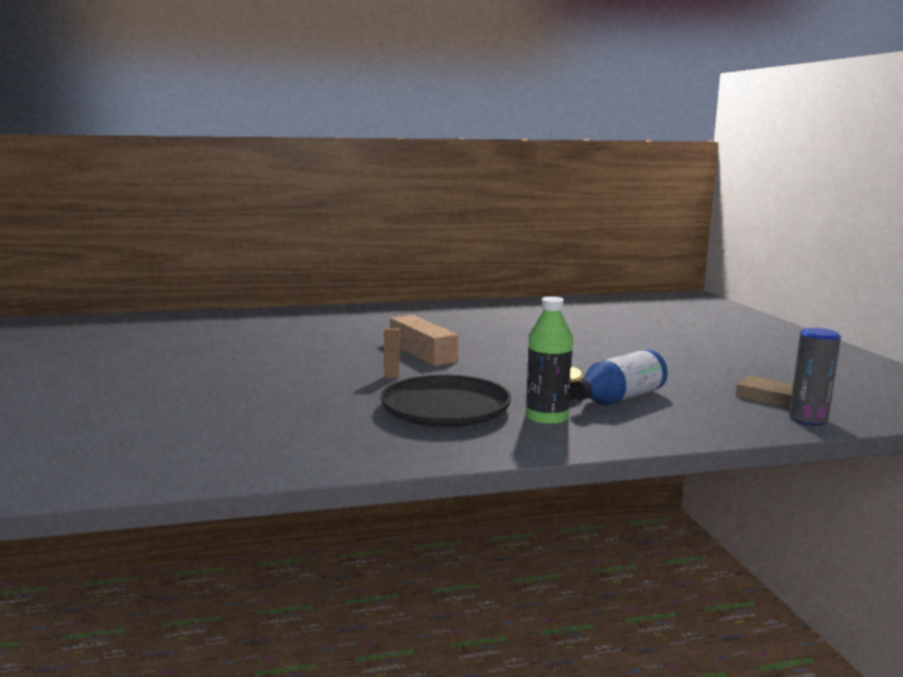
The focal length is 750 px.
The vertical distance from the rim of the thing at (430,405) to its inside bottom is 1.8 centimetres.
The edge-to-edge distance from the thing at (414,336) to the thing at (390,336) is 8.2 centimetres.
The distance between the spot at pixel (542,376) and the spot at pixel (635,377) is 17.0 centimetres.
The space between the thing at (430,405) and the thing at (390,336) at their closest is 6.8 centimetres.
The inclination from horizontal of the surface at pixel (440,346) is 90°.
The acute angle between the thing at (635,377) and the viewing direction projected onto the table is 51°.
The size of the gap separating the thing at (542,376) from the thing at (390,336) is 25.1 centimetres.
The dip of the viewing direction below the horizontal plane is 15°.
